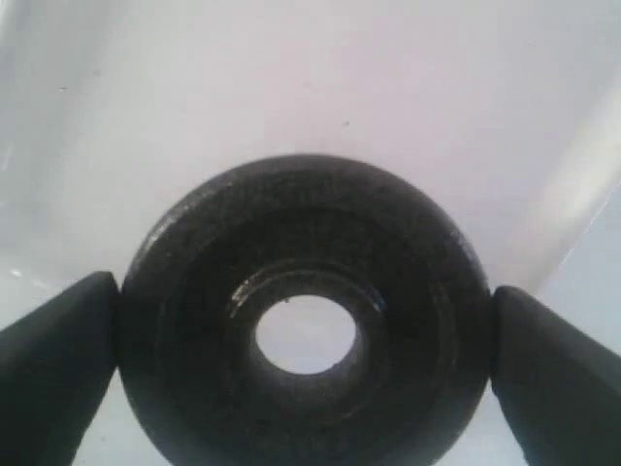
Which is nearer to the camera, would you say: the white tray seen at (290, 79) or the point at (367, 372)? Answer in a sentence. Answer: Between the white tray seen at (290, 79) and the point at (367, 372), the one closer to the camera is the point at (367, 372).
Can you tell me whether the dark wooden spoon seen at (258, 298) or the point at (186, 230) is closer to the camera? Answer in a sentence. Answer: This image doesn't seem to have a dark wooden spoon in it.
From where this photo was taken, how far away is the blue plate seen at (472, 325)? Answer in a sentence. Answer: I don't see the blue plate anywhere in the frame.
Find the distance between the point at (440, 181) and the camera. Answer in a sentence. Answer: The photo places the point at (440, 181) at a depth of 6.7 inches.
